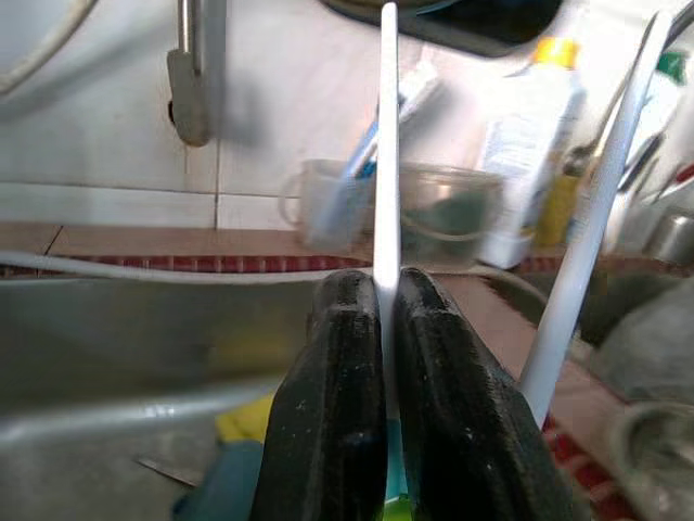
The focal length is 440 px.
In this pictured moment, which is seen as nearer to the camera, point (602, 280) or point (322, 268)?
point (322, 268)

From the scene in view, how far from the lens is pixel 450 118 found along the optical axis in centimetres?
48.3

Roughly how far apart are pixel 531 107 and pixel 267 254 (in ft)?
0.95

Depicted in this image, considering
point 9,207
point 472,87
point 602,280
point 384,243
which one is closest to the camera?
point 384,243

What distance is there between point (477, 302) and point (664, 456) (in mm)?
176

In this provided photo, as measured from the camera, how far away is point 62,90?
0.35 m

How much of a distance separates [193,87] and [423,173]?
20.0 cm

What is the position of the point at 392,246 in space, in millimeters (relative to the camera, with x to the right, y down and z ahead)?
(10, -2, 99)

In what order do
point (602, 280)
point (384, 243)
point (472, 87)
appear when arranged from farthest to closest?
point (602, 280), point (472, 87), point (384, 243)

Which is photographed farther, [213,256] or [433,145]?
[433,145]

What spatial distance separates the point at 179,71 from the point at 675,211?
2.174ft

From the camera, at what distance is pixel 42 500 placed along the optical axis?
0.34m

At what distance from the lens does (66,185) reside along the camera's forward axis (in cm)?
38.2

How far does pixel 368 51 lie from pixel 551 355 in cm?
39.6

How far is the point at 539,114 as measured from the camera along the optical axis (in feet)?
1.36

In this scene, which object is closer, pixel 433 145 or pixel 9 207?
pixel 9 207

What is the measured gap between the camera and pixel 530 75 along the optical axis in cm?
42.0

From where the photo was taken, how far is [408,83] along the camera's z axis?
14.60 inches

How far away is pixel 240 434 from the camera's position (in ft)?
1.24

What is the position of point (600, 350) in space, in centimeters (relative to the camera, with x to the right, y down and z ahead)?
(31.5, 11.7, 54.8)

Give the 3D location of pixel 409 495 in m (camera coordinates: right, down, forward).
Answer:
(0.009, 0.037, 0.068)

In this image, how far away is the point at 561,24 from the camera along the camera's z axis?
1.584 ft

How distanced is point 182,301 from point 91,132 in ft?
0.53
